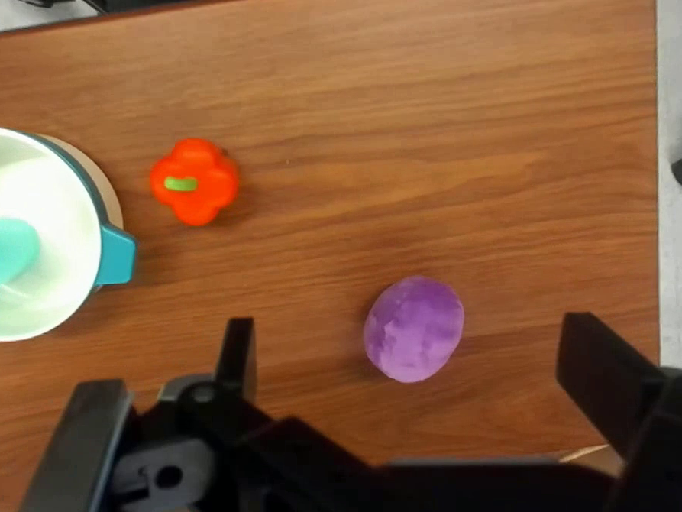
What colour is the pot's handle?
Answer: Teal blue
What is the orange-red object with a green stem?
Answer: It is a toy bell pepper.
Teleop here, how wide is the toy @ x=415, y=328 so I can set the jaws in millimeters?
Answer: 59 millimetres
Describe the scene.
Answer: A wooden tabletop is seen from above, with dark gripper parts along the bottom of the view. A white and teal pot sits at the left edge near a toy pepper. A rounded purple object lies near the middle of the table.
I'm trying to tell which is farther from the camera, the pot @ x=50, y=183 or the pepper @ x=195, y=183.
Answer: The pot
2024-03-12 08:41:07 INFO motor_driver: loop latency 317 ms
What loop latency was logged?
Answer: 317 ms
